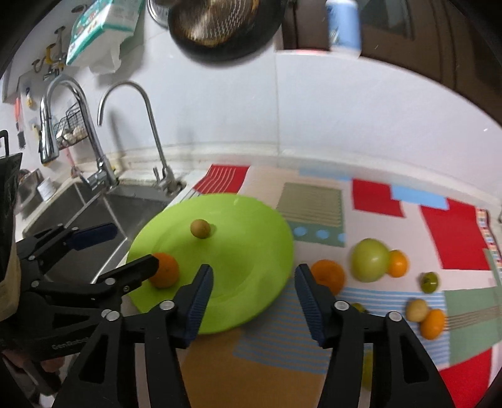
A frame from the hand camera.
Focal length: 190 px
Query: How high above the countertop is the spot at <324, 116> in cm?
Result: 12.2
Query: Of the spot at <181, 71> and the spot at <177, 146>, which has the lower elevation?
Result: spot at <177, 146>
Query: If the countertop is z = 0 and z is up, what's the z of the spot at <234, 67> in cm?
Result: 21.9
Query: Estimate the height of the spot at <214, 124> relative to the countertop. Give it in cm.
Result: 9.9
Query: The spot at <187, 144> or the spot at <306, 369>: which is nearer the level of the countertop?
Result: spot at <306, 369>
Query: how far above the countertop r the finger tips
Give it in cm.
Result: 8.2
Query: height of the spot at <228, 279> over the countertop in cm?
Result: 0.0
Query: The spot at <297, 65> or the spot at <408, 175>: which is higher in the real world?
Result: spot at <297, 65>
